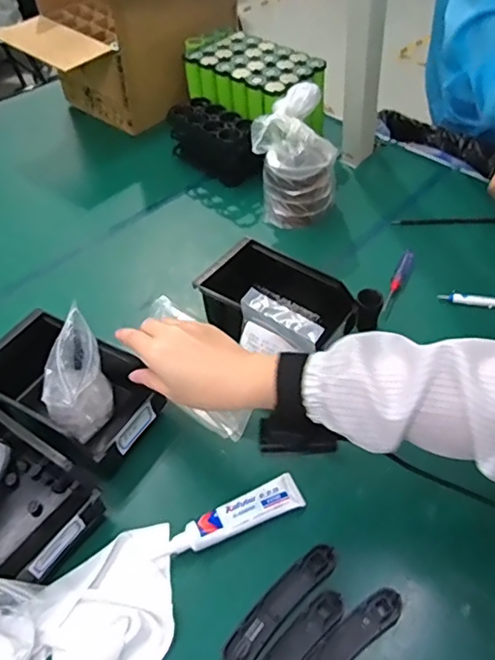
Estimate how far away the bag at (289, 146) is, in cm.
78.6
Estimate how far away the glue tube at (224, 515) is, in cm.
50.3
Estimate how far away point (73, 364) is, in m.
0.521
